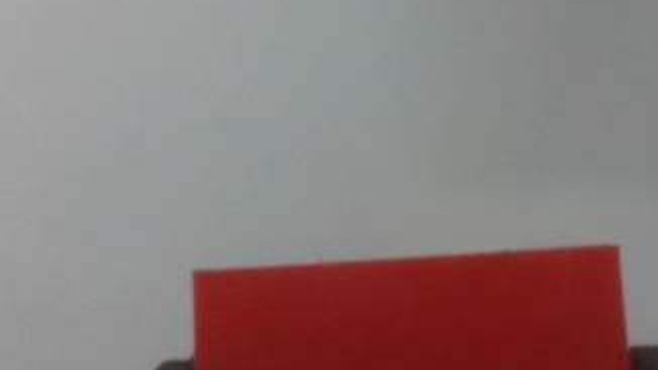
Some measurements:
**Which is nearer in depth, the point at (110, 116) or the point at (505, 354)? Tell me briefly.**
Closer: the point at (505, 354)

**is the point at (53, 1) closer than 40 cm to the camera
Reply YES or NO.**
YES

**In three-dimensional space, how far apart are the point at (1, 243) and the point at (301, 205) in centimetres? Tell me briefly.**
approx 7.7 cm

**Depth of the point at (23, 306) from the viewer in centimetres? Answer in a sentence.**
Its depth is about 23.4 cm.

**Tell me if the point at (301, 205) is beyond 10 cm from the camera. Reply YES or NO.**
YES

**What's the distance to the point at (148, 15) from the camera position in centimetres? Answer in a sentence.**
The point at (148, 15) sits about 23.3 cm away.

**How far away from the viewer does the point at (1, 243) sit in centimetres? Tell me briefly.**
23.6 cm.

